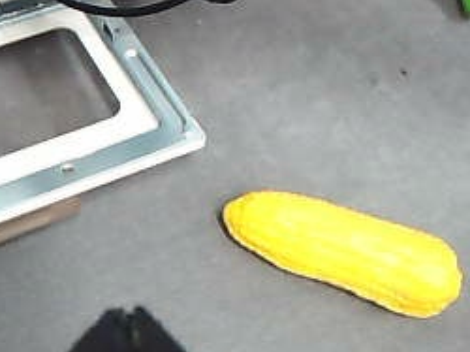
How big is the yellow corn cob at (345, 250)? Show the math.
Real span: about 13.5 cm
Endpoints: (225, 210), (460, 289)
Span in the image = sqrt((460 - 225)^2 + (289 - 210)^2) = 248 px
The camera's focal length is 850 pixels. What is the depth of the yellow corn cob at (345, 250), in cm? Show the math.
Distance = focal length * real span / span in the image = 850 * 13.5 / 248 = 46.3 cm
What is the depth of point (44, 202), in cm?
47.7
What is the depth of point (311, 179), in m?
0.54
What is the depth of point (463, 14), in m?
0.63
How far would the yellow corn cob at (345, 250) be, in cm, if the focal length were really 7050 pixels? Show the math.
Distance = focal length * real span / span in the image = 7050 * 13.5 / 248 = 383.8 cm
